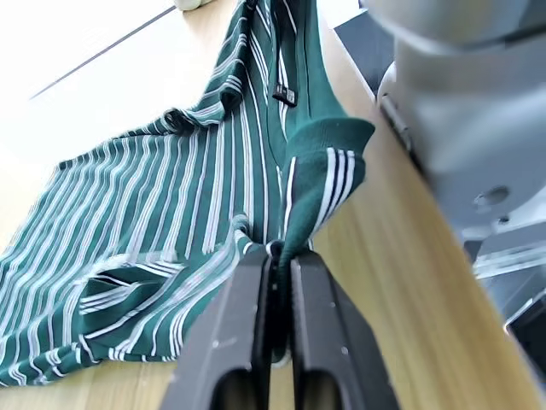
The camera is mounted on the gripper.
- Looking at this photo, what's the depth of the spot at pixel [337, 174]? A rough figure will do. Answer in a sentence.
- The camera's distance to the spot at pixel [337, 174] comes out to 4 in.
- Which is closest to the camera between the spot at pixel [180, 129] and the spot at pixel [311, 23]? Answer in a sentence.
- Depth-wise, of the spot at pixel [180, 129] and the spot at pixel [311, 23], the nearer is the spot at pixel [311, 23].
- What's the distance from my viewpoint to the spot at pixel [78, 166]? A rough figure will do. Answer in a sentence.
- The spot at pixel [78, 166] has a depth from the camera of 13 in.
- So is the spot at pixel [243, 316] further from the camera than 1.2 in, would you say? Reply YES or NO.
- YES.
